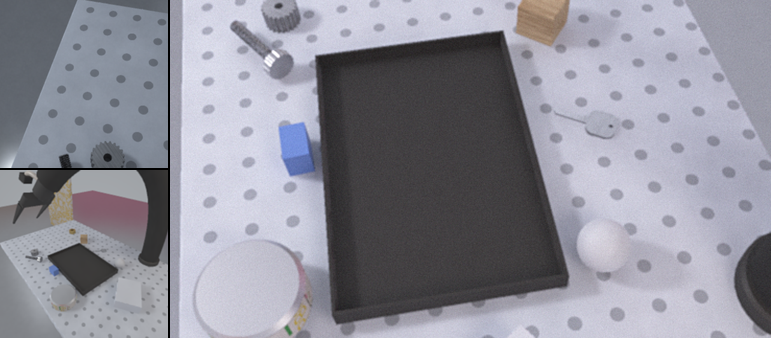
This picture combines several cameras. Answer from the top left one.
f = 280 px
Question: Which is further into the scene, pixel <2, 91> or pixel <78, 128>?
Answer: I'd go with pixel <2, 91>.

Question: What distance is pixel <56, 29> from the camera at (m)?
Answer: I'd say 1.514 m.

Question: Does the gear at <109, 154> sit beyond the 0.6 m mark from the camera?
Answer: no

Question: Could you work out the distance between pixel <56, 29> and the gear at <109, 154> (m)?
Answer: Estimated: 1.280 m.

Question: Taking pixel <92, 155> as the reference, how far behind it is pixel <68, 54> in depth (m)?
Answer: Pixel <68, 54> is 0.082 m farther back.

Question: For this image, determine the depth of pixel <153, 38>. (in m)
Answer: Estimated at 0.395 m.

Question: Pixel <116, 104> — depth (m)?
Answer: I'd estimate 0.350 m.

